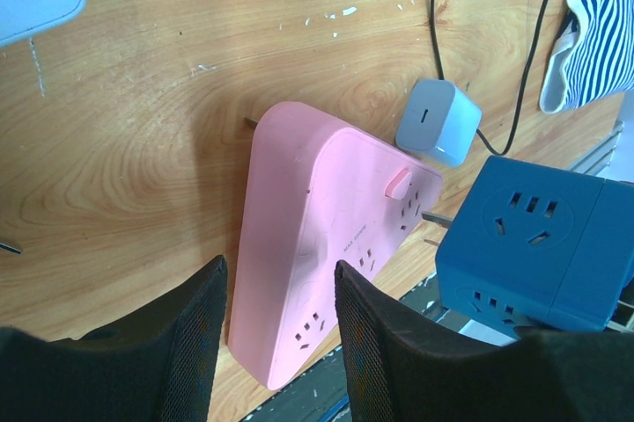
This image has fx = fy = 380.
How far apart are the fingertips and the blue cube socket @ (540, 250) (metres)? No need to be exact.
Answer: 0.10 m
